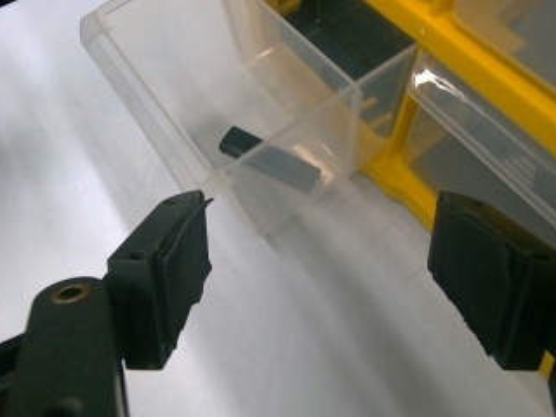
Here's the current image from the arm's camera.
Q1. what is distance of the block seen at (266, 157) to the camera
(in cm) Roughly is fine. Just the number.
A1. 15

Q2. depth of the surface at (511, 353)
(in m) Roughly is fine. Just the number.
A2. 0.07

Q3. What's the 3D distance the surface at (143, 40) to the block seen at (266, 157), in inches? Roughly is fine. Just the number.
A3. 5

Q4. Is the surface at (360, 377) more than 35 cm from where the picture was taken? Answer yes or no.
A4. no

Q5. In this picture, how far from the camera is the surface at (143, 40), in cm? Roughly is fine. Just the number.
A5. 21

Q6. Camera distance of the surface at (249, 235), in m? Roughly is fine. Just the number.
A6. 0.23

